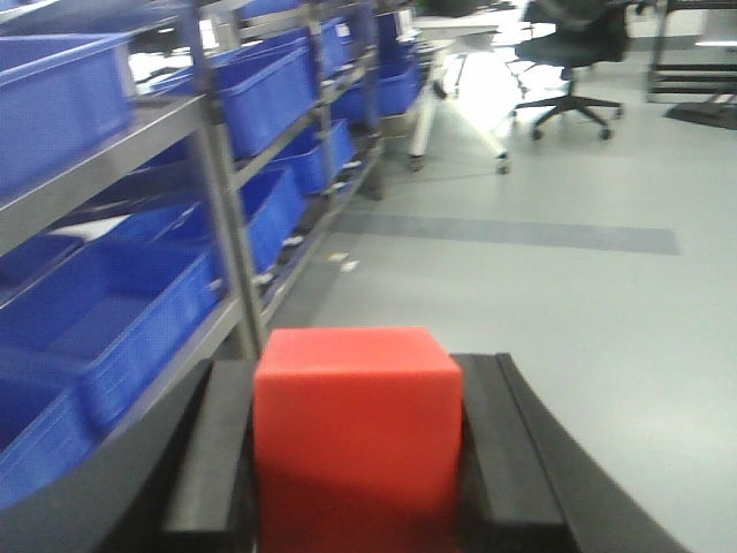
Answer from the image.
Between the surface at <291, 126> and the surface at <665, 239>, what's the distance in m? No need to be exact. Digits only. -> 1.5
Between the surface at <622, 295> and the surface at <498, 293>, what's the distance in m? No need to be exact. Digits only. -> 0.4
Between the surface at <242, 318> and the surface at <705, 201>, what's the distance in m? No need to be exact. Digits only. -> 2.0
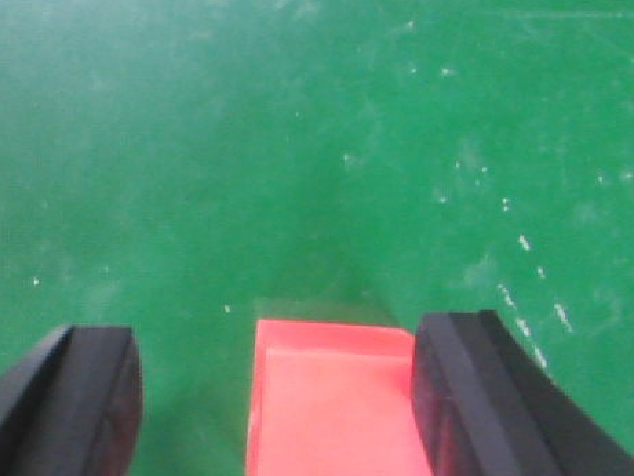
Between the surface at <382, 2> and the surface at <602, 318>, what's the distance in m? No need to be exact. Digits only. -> 0.1
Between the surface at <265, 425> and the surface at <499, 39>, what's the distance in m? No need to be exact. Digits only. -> 0.1
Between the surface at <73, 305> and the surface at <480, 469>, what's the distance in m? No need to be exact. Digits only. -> 0.1
